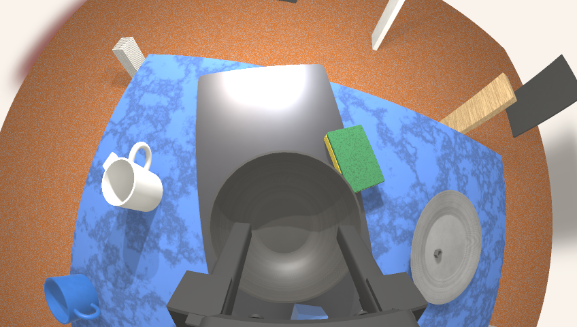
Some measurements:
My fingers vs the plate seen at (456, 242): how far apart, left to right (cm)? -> That's 34.6 cm right.
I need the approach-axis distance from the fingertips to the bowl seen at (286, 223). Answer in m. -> Estimated 0.141 m.
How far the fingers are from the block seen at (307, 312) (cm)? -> Estimated at 18.1 cm.
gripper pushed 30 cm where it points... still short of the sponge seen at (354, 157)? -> no
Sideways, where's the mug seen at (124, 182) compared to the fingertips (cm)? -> From here, 27.0 cm left.
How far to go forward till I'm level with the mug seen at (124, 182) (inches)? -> That'd be 4.9 in.
